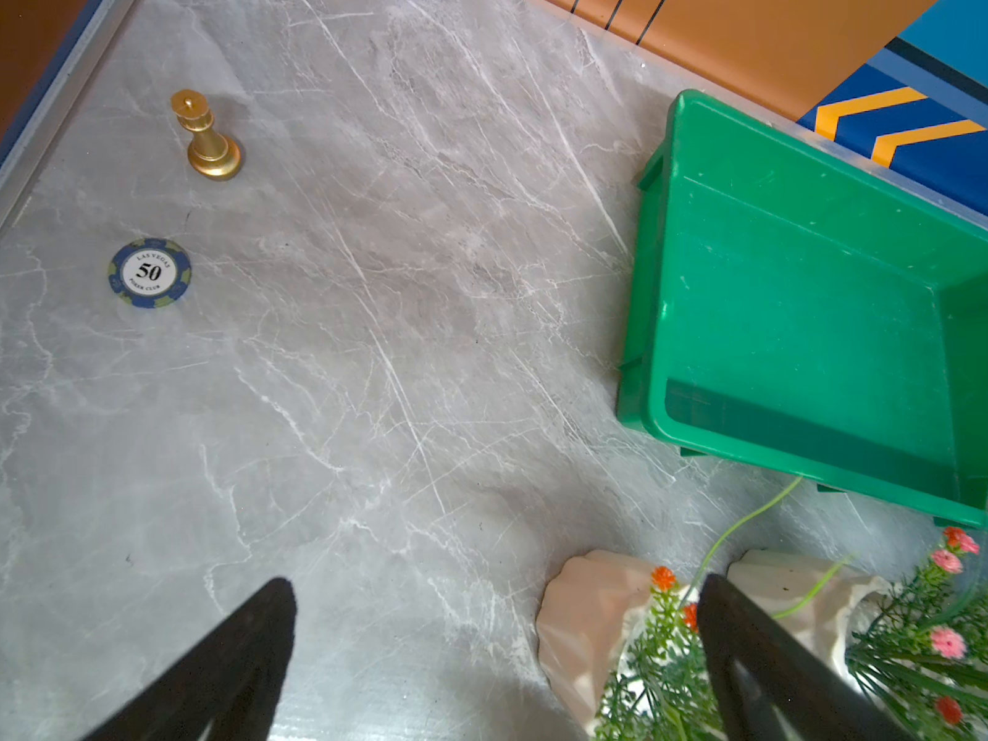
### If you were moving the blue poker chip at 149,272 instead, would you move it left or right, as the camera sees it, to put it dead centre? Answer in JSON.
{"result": "right"}

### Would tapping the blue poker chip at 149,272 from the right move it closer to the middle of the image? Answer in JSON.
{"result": "no"}

